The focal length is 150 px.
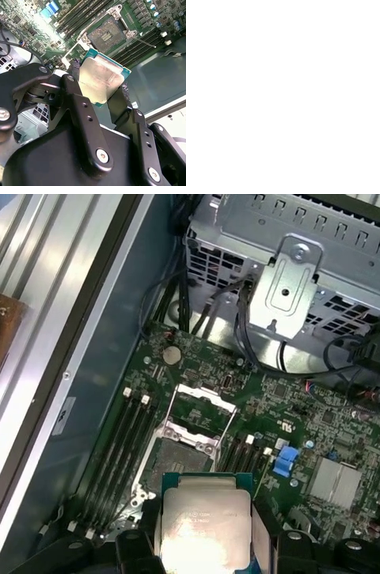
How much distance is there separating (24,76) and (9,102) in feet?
0.083

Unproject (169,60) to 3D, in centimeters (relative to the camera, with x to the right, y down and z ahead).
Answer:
(14.0, -6.1, 28.9)

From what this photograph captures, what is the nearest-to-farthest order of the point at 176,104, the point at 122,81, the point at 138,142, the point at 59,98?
the point at 138,142 → the point at 59,98 → the point at 122,81 → the point at 176,104

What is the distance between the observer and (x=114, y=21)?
11.16 inches

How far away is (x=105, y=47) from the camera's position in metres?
0.312

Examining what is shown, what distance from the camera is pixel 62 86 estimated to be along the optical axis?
0.105 m

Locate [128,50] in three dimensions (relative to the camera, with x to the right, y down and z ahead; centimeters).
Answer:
(7.2, -8.6, 31.7)

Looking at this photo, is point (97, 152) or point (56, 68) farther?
point (56, 68)

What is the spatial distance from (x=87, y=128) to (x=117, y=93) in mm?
85

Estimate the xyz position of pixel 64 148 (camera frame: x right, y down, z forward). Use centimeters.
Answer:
(-1.2, 2.3, 6.4)

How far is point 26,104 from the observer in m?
0.097

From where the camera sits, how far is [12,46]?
0.323 m

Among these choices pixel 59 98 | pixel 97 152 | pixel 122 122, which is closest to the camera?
pixel 97 152

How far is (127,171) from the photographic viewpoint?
71 millimetres

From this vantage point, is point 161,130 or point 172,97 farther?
point 172,97

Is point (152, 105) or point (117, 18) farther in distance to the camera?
point (117, 18)

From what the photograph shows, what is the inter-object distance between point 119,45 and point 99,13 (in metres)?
0.072

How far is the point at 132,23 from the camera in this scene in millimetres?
288

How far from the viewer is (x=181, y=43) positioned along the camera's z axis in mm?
295

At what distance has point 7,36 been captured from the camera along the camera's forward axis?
31.1 cm

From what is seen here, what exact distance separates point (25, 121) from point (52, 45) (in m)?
0.171

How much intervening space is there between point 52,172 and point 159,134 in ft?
0.270
